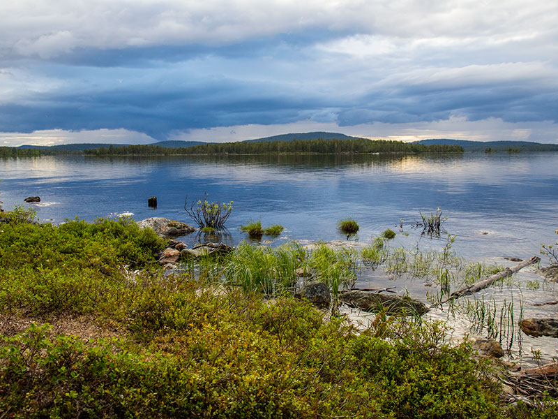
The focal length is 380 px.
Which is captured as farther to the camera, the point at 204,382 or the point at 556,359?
the point at 556,359

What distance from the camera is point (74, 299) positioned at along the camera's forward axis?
656cm

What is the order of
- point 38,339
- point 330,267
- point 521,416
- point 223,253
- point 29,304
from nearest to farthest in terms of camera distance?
point 38,339 → point 521,416 → point 29,304 → point 330,267 → point 223,253

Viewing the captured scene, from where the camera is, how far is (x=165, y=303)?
637 cm

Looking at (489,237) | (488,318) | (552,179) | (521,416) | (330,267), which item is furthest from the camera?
(552,179)

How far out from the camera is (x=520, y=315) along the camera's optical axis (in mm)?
9325

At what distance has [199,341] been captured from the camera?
5.08 meters

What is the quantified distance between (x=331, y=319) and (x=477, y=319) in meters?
4.83

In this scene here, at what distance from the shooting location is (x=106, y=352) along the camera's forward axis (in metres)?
4.29

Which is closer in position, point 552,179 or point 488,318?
point 488,318

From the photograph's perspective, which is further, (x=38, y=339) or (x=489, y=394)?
(x=489, y=394)

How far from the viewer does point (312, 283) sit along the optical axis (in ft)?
36.1

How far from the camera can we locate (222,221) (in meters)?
24.8

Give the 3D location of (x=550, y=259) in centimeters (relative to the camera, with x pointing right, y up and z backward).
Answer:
(1084, -199, -1501)

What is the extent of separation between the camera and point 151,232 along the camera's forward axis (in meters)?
16.2

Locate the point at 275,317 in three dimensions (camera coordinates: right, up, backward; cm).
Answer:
(-6, -196, -696)

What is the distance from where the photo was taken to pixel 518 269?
45.8 feet

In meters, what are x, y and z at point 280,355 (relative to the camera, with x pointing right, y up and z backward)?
(0.03, -2.01, -5.24)

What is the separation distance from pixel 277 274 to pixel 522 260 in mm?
11142

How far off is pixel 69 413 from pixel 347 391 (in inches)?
123

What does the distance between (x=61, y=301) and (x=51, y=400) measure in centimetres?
300

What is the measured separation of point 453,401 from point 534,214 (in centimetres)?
2848

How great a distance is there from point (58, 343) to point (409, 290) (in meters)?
10.6
